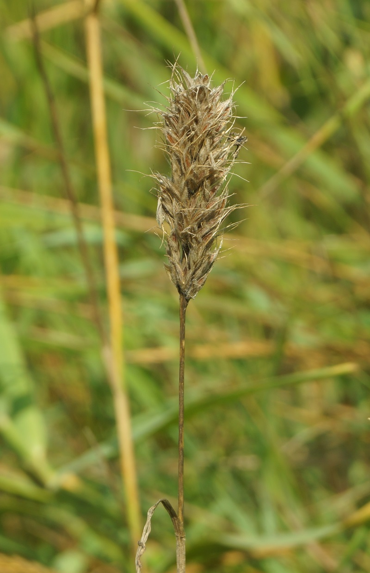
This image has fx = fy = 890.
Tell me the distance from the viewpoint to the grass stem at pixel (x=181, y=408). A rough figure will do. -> 181 millimeters
